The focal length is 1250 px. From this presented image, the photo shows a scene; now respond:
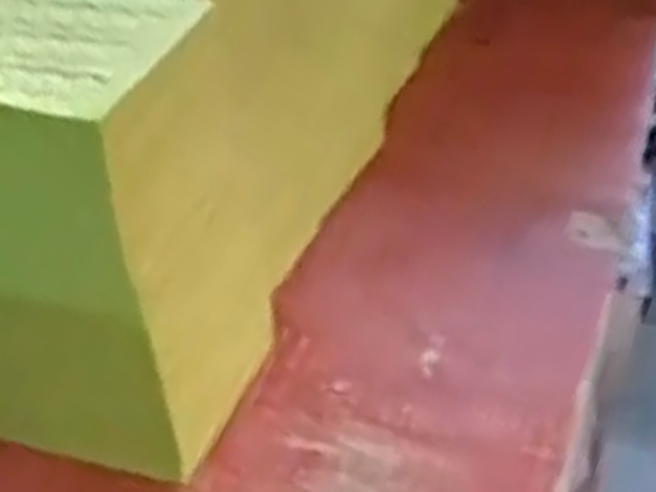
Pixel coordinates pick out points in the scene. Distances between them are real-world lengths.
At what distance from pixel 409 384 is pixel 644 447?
1183mm

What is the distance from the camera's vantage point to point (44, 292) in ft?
1.905

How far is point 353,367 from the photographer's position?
69.9cm

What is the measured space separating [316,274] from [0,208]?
0.773 feet

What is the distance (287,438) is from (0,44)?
24.9 cm

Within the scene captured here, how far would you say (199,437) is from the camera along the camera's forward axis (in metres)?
0.622

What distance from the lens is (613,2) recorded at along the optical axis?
1.015 meters

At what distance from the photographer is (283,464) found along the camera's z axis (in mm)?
641

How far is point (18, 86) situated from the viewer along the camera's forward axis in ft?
1.771

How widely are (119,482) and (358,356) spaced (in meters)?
0.157

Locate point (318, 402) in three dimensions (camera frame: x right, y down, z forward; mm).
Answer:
(-5, 84, 671)

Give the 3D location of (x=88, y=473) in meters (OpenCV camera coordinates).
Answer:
(-0.122, 0.116, 0.631)

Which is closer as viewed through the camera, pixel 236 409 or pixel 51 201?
pixel 51 201

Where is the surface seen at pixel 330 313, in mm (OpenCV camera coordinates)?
(1, 39, 728)

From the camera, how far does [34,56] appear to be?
0.555 meters

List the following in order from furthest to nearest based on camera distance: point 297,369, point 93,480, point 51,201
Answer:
1. point 297,369
2. point 93,480
3. point 51,201

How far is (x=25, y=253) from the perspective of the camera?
569 millimetres

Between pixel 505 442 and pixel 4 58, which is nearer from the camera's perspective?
pixel 4 58

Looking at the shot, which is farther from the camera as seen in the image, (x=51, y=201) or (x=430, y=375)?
(x=430, y=375)

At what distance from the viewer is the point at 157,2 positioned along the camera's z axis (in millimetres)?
583

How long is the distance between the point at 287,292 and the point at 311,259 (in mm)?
36

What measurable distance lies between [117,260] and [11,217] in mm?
54

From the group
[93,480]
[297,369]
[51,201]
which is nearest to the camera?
[51,201]
